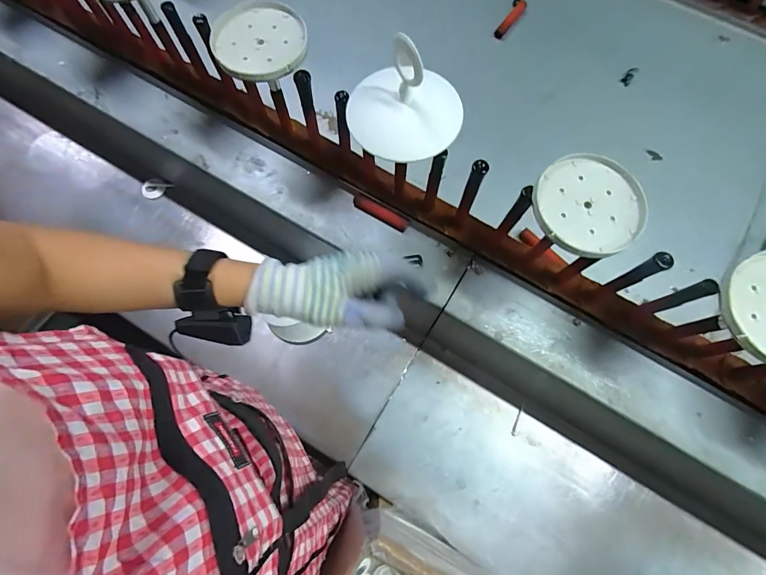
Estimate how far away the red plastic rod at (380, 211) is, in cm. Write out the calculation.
Endpoints: (353, 198), (406, 227)
True size: about 9.3 cm
Size in the image = sqrt((406 - 353)^2 + (227 - 198)^2) = 60 px
Focal length: about 390 px
Depth = focal length * true size / size in the image = 390 * 9.3 / 60 = 60.5 cm
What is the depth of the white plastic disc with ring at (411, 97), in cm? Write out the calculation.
Endpoints: (435, 72), (373, 155)
True size: about 10.3 cm
Size in the image = sqrt((435 - 373)^2 + (155 - 72)^2) = 104 px
Depth = focal length * true size / size in the image = 390 * 10.3 / 104 = 38.6 cm
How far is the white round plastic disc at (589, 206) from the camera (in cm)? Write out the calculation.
Endpoints: (531, 206), (647, 206)
True size: about 11.8 cm
Size in the image = 647 - 531 = 116 px
Depth = focal length * true size / size in the image = 390 * 11.8 / 116 = 39.7 cm
